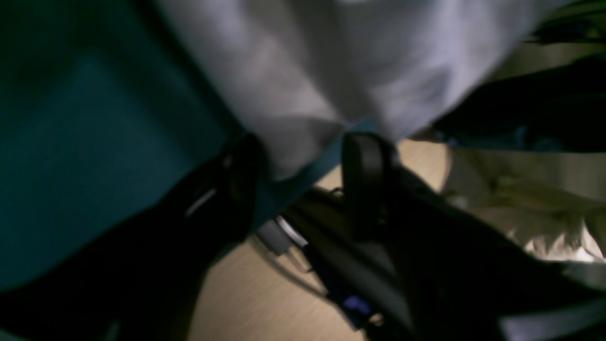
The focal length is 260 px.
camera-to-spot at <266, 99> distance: 107 mm.
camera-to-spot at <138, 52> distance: 103 mm.
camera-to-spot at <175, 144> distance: 112 mm.
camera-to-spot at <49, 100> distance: 96 mm.
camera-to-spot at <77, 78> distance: 98 mm.
